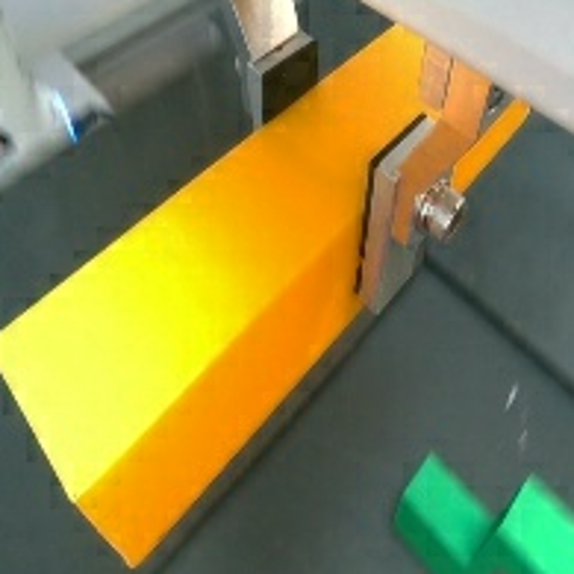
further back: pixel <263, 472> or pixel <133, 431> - pixel <263, 472>
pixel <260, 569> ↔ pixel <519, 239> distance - 11.6 inches
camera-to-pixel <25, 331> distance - 4.2 inches
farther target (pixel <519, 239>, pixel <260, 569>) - pixel <519, 239>
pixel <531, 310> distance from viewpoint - 15.3 inches
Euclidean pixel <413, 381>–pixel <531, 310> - 4.5 inches
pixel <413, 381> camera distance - 15.0 inches
